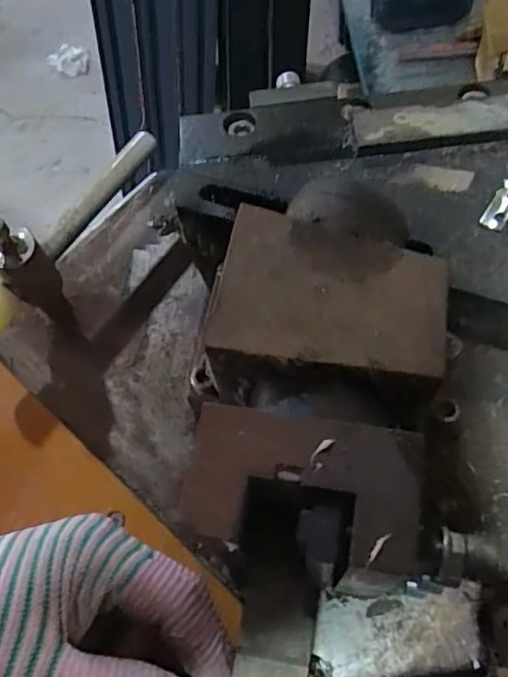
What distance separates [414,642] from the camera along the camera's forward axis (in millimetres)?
287

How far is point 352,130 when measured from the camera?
372 mm

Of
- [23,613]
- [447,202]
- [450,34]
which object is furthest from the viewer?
[450,34]

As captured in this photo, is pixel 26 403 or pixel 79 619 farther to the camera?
pixel 26 403

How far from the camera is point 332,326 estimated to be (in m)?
0.263

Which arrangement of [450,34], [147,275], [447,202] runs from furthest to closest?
[450,34]
[147,275]
[447,202]

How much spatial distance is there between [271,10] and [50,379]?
3.856 ft

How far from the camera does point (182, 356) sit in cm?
36.3

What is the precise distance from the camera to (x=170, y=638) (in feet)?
0.762

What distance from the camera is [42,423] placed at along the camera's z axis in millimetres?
348

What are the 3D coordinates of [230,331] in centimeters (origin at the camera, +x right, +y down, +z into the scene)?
(-1.0, -0.3, 26.2)

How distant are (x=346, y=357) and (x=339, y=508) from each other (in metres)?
0.073

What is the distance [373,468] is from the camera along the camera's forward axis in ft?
0.661

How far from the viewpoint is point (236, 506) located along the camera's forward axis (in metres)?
0.200

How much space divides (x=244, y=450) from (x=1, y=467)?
196 mm

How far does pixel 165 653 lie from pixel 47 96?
1.870 m

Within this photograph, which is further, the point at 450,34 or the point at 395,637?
the point at 450,34

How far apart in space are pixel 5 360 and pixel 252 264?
0.609ft

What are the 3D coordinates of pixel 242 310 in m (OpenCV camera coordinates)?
(-0.005, -0.013, 0.268)

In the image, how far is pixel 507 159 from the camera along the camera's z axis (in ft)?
1.175

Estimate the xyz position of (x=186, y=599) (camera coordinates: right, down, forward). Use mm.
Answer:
(-28, 107, 239)

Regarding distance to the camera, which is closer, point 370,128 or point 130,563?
point 130,563

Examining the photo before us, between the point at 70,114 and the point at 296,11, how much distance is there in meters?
0.804
